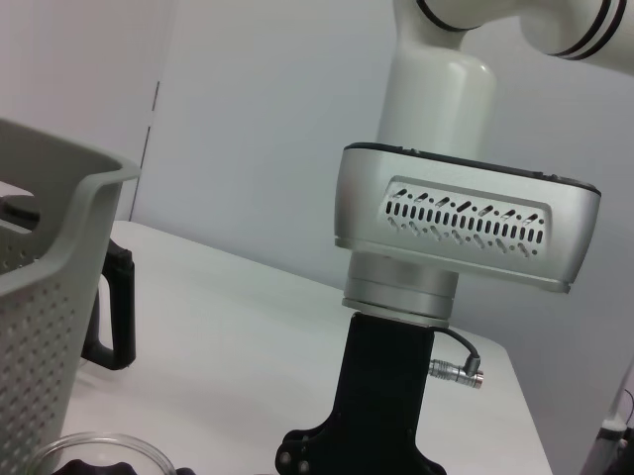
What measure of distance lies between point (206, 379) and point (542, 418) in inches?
22.31

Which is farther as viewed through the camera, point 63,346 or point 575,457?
point 575,457

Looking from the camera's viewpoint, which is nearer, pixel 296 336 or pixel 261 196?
pixel 296 336

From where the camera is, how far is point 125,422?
432 millimetres

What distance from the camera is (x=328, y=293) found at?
2.720 feet

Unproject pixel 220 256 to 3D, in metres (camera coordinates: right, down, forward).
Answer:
(-0.128, 0.022, 0.854)

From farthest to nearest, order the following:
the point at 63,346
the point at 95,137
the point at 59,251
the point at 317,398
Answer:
the point at 95,137
the point at 317,398
the point at 63,346
the point at 59,251

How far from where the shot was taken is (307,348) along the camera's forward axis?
2.096ft

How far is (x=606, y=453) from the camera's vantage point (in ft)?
6.054

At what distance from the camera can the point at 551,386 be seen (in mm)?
864

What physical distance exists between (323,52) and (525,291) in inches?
17.01

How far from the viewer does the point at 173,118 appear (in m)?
0.875

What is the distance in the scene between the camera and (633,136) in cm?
78.8

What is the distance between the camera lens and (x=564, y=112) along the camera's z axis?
31.30 inches

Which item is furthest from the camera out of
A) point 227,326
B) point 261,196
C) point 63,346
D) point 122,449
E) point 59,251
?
point 261,196

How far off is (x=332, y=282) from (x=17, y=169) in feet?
1.887

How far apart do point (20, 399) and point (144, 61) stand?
2.085 feet

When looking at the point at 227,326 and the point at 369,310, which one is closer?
the point at 369,310

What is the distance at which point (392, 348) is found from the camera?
315mm

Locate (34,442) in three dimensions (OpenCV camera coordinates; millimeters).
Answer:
(-140, 103, 309)

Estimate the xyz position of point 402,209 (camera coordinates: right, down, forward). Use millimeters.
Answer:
(45, -16, 294)

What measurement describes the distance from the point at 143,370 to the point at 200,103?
47.3 cm

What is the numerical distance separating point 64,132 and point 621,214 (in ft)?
2.325
